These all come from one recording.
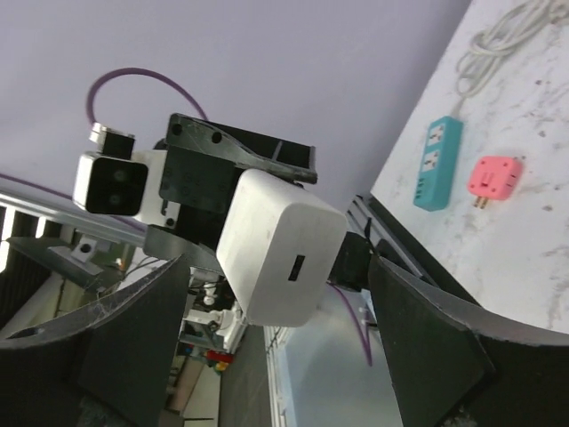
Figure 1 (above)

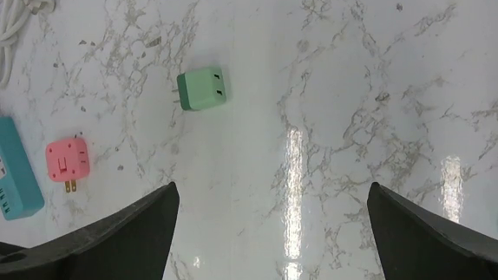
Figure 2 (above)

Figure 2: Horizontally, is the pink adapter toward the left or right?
Left.

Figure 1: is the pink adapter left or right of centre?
Right.

